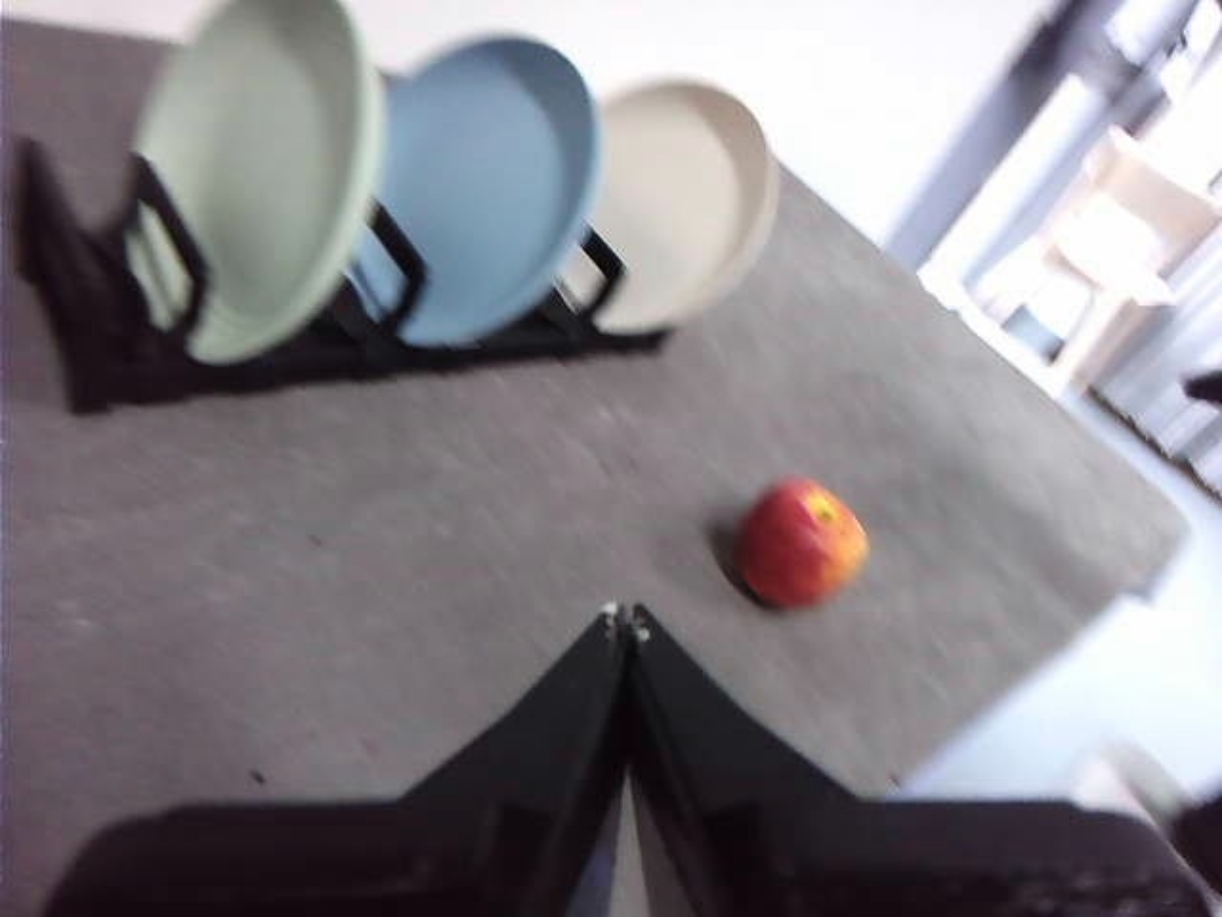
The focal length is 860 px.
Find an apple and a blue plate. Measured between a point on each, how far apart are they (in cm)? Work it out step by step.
Apple: at (799, 545), depth ≈ 48.8 cm
Blue plate: at (489, 176), depth ≈ 54.4 cm
Difference in the image plane ≈ 29.0 cm
Depth difference = 54.4 − 48.8 = 5.6 cm
Total distance = √(difference in the image plane² + depth difference²) = √(29.0² + 5.6²) = 29.5 cm
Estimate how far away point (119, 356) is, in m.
0.426
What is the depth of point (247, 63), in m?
0.472
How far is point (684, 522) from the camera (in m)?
0.546
